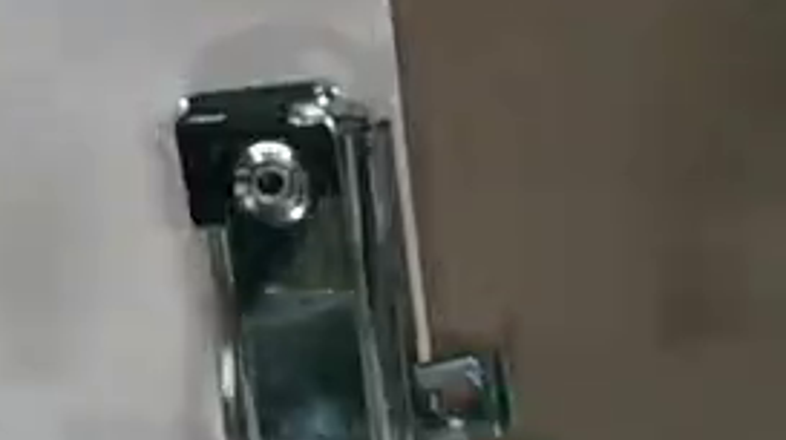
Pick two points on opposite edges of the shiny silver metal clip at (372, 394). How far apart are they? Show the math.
Physical size ≈ 4.0 cm
Edge pixels: (224, 419), (505, 373)
Size in pixels = √((505 − 224)² + (419 − 373)²) = 285 px
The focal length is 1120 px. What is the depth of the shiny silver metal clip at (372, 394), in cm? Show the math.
Depth = focal length × physical size / size in pixels = 1120 × 4.0 / 285 = 15.7 cm
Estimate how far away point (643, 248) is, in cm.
15.6
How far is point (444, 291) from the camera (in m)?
0.158
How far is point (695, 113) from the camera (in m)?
0.151
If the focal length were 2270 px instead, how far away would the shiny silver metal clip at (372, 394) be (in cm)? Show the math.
Depth = focal length × physical size / size in pixels = 2270 × 4.0 / 285 = 31.9 cm
